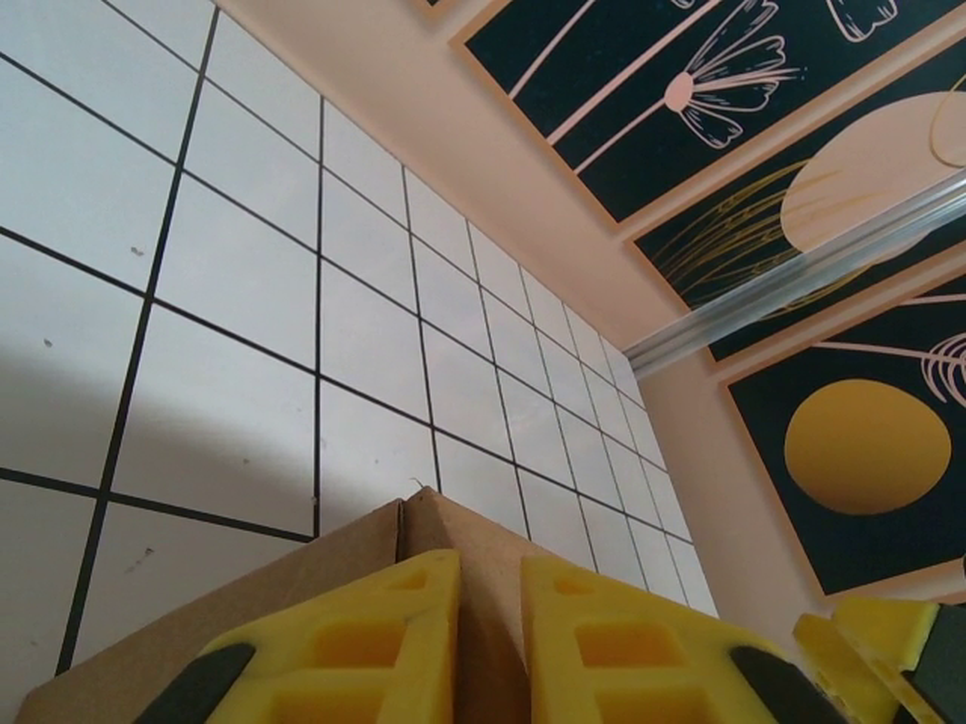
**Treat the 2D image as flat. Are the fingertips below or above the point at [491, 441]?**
below

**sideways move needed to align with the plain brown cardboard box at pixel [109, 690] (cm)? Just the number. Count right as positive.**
-9.3

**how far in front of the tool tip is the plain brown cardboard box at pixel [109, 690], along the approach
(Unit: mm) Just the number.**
26

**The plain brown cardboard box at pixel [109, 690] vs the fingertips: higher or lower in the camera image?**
lower

